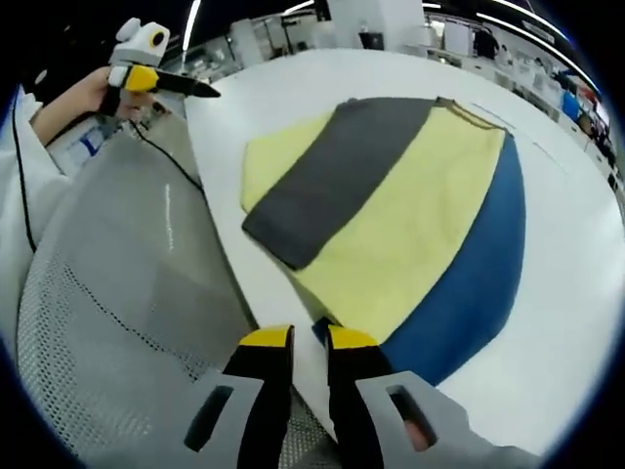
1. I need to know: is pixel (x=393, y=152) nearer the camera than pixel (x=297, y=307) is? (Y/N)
N
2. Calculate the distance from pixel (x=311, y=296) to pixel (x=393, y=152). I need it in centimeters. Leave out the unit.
18
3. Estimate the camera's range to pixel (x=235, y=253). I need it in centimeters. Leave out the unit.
18
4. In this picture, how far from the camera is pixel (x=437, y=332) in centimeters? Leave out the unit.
11
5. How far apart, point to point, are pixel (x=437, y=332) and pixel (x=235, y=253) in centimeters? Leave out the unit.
17
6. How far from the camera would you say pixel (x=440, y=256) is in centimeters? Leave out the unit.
13
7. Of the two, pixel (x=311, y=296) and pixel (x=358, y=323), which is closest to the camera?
pixel (x=358, y=323)
